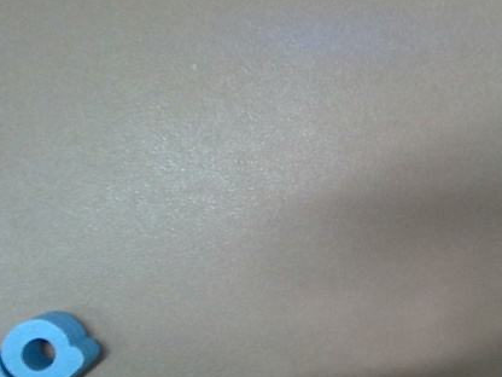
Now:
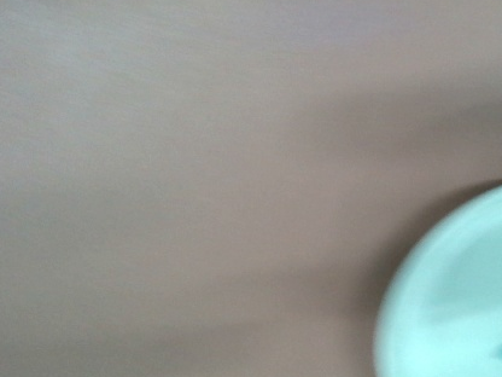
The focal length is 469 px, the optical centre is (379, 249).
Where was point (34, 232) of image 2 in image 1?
[257, 246]
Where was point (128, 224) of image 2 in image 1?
[402, 206]
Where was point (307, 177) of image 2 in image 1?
out of view
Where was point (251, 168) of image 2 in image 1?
out of view
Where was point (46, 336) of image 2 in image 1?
out of view
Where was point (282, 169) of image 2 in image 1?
out of view
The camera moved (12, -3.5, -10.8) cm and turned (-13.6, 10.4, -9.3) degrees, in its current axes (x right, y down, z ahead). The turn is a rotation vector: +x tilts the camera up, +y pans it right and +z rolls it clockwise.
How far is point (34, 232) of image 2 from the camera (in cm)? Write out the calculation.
Same point in image 1: (257, 246)
Lens distortion: small
Without the rotation = (257, 246) rotated by (13.6, -10.4, 9.3) degrees = (166, 99)
Disparity in y = 99 − 232 = -133 px
Pixels from centre = 99 − 249 = -150 px
Depth = (focal length × move down − pixels from centre × move ahead) / disparity = (469 × (-3.5) − (-150) × (-10.8)) / (-133) = (-1641.5 − 1620) / (-133) = -3261.5 / (-133) = 24.5 cm
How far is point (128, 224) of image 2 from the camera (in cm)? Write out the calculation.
Same point in image 1: (402, 206)
Lens distortion: small
Without the rotation = (402, 206) rotated by (13.6, -10.4, 9.3) degrees = (332, 86)
Disparity in x = 332 − 128 = 204 px
Pixels from centre = 332 − 379 = -47 px
Depth = (focal length × move right − pixels from centre × move ahead) / disparity = (469 × 12 − (-47) × (-10.8)) / 204 = (5628 − 507.6) / 204 = 5120.4 / 204 = 25.1 cm
